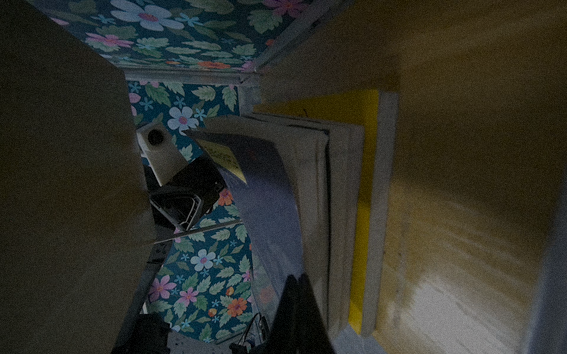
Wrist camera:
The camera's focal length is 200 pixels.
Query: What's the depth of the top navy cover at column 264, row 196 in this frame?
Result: Somewhere near 12.5 cm.
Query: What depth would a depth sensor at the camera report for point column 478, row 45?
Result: Close to 6.8 cm.
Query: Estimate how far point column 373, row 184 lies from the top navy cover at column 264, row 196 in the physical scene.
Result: Looks like 6.4 cm.
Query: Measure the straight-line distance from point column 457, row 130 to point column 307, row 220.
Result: Somewhere around 7.0 cm.
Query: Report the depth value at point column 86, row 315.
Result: The camera is 12.1 cm from point column 86, row 315.
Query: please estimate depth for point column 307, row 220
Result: It's about 9.6 cm away.
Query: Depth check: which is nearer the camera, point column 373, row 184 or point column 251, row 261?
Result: The closer one is point column 373, row 184.
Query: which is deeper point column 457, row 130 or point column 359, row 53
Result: Point column 359, row 53, it's more distant.
